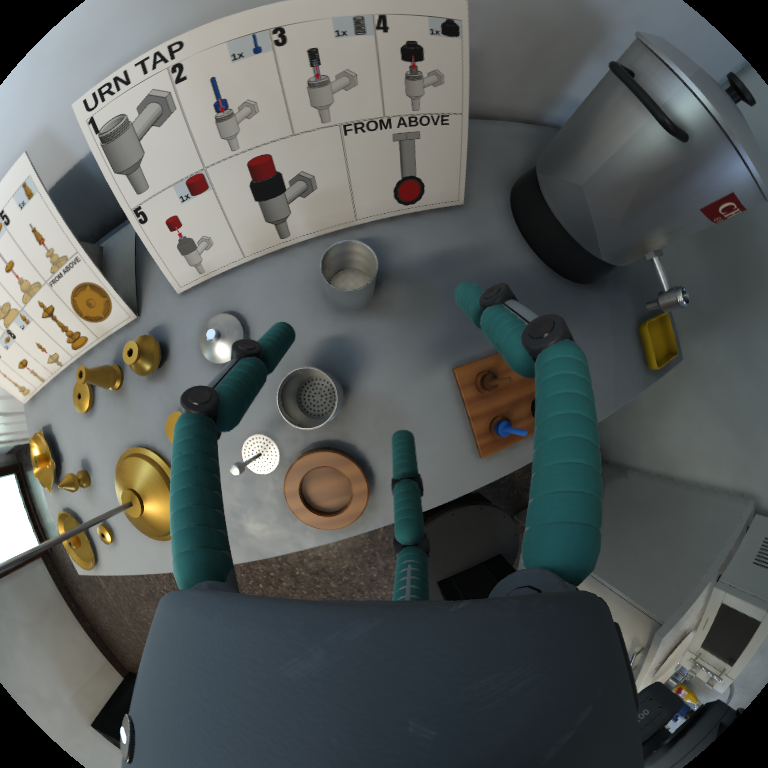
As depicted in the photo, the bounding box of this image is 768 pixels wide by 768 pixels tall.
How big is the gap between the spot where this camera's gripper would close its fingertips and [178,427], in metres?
0.11

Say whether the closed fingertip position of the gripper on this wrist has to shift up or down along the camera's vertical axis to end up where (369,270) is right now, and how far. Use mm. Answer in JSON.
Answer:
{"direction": "up", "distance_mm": 123}

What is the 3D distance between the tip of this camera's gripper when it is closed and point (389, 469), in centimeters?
20.8

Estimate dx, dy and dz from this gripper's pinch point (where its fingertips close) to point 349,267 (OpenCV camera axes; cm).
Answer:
(-4.3, -13.4, 17.6)

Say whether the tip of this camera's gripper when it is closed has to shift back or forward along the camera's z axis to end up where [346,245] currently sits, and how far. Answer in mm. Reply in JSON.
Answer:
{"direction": "forward", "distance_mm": 118}

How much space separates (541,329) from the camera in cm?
7.4

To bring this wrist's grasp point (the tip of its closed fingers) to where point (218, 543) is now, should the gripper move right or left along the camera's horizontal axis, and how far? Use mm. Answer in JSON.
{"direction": "left", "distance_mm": 39}

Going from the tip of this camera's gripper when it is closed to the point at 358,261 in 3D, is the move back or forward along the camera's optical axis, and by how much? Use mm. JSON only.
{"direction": "forward", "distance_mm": 156}

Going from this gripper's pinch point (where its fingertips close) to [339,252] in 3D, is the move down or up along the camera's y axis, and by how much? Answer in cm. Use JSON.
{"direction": "up", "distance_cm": 13.3}

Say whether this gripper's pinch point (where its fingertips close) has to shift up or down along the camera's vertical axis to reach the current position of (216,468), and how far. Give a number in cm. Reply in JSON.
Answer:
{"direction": "down", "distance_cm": 3.5}

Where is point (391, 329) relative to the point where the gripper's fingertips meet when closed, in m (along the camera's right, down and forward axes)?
(0.009, -0.055, 0.181)

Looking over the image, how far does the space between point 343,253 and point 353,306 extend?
62 millimetres

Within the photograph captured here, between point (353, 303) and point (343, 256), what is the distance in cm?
5.7

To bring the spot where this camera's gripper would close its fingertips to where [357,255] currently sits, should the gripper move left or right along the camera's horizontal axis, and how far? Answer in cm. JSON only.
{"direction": "left", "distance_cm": 3.0}

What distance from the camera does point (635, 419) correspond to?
92.9 cm

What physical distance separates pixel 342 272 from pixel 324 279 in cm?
7.9

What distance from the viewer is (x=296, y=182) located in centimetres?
26.7

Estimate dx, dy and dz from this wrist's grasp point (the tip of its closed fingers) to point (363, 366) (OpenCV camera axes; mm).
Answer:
(-24, -10, 176)

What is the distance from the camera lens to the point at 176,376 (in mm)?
319

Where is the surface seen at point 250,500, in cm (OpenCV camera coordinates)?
(-16.8, 14.7, 32.4)
